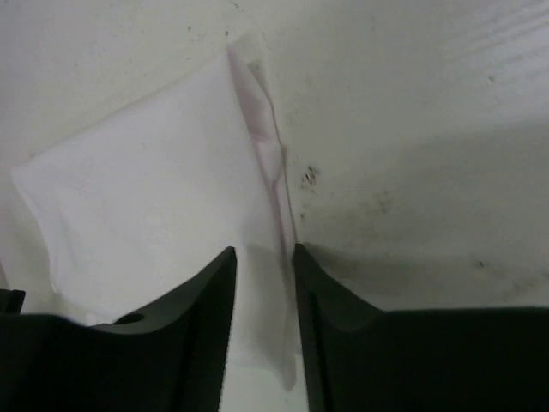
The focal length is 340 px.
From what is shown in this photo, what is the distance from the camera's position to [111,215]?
26.4 centimetres

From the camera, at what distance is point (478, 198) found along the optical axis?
10.2 cm

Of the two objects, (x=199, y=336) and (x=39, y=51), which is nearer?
(x=199, y=336)

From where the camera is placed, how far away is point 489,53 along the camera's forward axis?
0.093m

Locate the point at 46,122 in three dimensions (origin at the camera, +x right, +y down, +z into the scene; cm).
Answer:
(-21.1, -8.0, 30.8)

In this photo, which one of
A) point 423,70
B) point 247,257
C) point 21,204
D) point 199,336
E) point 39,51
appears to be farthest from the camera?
point 21,204

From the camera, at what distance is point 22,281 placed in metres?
0.522

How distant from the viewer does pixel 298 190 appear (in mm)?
145

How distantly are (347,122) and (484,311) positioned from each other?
0.325 ft

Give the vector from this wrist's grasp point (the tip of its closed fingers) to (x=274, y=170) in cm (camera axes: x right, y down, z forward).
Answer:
(0.4, -3.6, 0.0)

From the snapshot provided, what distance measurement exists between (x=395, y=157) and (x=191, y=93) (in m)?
0.110

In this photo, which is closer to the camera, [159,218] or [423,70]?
[423,70]

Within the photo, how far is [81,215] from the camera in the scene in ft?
0.994

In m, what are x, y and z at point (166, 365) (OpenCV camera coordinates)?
(-0.020, 0.028, 0.061)

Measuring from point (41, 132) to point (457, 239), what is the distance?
14.47 inches

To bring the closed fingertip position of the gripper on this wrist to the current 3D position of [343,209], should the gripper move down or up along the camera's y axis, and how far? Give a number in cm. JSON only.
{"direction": "up", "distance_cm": 1.9}

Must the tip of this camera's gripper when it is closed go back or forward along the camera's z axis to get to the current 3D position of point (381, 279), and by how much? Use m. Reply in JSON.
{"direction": "back", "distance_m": 0.020}

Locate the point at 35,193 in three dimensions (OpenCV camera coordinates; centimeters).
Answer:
(-25.8, -1.7, 35.8)

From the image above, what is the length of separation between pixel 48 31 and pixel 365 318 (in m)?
0.321

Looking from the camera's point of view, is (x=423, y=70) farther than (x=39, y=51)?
No

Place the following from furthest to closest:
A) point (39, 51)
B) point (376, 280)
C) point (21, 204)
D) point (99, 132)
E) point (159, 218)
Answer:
point (21, 204), point (39, 51), point (99, 132), point (159, 218), point (376, 280)

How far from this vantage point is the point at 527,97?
0.089 m

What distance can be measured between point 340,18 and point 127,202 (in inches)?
7.55

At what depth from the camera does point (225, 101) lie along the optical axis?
16.0 centimetres

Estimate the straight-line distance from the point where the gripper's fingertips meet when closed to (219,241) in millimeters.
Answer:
46

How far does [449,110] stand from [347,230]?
0.183ft

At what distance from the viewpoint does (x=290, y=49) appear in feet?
0.432
